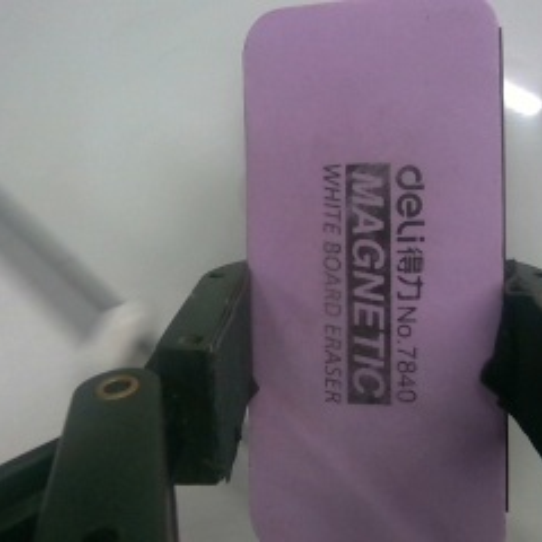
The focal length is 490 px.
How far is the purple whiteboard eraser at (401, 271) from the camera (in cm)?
8.4
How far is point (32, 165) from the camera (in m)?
0.161
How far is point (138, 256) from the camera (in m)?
0.147
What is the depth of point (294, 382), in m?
0.088
